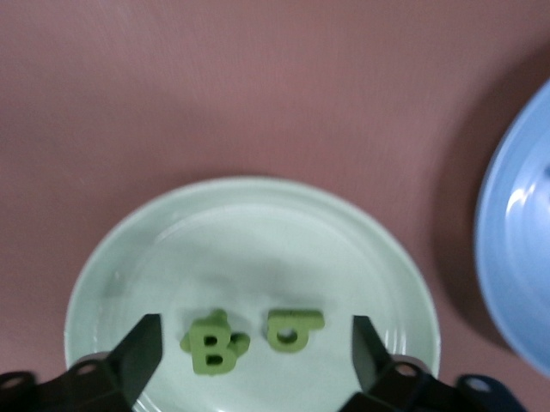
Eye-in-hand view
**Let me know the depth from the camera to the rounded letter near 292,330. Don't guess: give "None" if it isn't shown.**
19.2 centimetres

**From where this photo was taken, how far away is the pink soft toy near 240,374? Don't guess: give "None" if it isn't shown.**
None

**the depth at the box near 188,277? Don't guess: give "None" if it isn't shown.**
None

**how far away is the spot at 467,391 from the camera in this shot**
9.4 centimetres

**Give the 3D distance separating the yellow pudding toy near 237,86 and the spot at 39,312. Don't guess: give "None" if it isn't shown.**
None

